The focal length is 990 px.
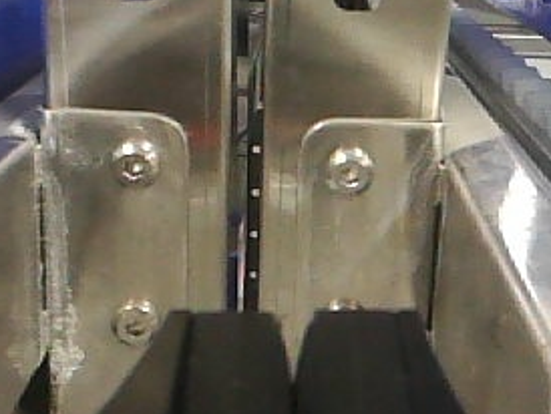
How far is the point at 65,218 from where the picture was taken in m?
0.270

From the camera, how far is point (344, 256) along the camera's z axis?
276 mm

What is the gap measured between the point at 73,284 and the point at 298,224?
6.3 centimetres

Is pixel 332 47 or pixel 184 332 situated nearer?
pixel 184 332

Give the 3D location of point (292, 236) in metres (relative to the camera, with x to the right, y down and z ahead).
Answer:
(0.005, 0.008, 0.273)

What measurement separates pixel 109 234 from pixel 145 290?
18 millimetres

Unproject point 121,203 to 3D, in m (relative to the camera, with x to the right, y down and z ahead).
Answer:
(-0.041, -0.001, 0.269)

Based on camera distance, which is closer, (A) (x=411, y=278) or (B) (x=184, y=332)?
(B) (x=184, y=332)

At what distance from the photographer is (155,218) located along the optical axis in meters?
0.270

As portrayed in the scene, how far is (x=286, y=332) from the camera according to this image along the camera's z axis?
0.920 feet

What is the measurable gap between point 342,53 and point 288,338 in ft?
0.263

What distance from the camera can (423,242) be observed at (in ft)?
0.904

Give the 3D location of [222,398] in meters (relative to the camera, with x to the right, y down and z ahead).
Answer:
(-0.005, 0.017, 0.093)

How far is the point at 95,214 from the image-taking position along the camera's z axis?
0.270 m

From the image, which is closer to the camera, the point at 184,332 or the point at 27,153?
the point at 184,332

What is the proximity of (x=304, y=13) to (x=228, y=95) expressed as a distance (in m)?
0.029

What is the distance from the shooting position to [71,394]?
0.284 metres

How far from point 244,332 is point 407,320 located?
0.017 metres

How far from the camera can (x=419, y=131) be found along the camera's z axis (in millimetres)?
269

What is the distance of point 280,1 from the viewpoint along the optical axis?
25.2cm
